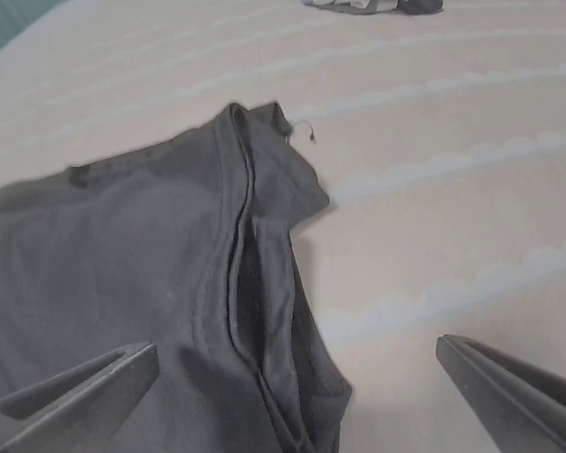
Operator: How far does the surface at (439, 438) sit from the surface at (228, 189)?
Robot: ~15.6 centimeters
Operator: Which is the more faraway one, the surface at (119, 315) or the surface at (439, 438)?
Robot: the surface at (119, 315)
Operator: Estimate the camera's range to the surface at (107, 366).
Robot: ~7.4 centimeters
Operator: So how far away from us is the surface at (228, 189) in this picture?
Robot: ~16.9 centimeters
Operator: What's the distance between the surface at (96, 72) and the surface at (249, 390)?
Robot: ~43.9 centimeters
Operator: how far apart the surface at (119, 315) and the surface at (107, 366)
Robot: ~8.5 centimeters
Operator: More than 9 centimeters between the camera and the surface at (249, 390)?
Robot: yes
Operator: How far from the camera would you say the surface at (426, 261) is?
Robot: ~14.4 centimeters
